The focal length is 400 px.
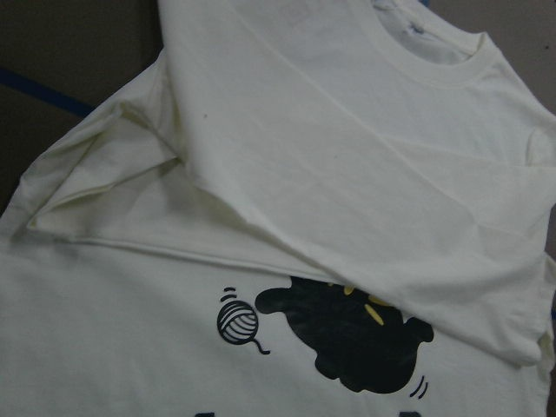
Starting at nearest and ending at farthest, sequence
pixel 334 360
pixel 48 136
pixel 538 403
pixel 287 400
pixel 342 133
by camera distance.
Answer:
pixel 48 136 → pixel 287 400 → pixel 334 360 → pixel 342 133 → pixel 538 403

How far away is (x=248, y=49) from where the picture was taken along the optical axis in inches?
12.76

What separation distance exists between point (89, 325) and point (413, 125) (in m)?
0.318

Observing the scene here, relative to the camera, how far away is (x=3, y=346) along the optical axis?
0.232 meters

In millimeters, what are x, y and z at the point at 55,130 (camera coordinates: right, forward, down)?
(-143, 258, -51)

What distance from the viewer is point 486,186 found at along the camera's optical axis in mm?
412

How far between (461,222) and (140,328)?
30.3 centimetres

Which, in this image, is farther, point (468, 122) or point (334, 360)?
point (468, 122)

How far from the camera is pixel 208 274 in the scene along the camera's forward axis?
0.285m

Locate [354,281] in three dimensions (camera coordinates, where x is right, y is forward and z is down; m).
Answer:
(0.061, 0.324, 0.057)

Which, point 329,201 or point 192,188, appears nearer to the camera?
point 192,188

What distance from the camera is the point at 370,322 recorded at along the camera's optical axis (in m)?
0.331

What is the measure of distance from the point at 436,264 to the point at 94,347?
0.927 ft

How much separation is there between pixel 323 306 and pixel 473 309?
15.5 cm

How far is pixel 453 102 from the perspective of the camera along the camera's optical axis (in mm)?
410

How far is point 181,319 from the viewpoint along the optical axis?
0.273 meters

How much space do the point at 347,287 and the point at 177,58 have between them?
0.721 feet

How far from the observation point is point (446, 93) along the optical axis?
1.340 feet

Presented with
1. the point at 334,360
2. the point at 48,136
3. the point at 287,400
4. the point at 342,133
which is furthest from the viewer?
the point at 342,133

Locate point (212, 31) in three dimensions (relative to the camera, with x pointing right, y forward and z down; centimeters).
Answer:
(-5.1, 31.3, -13.9)

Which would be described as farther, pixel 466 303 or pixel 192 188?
pixel 466 303

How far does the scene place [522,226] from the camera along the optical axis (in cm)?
42.4

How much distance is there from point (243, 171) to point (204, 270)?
0.080m
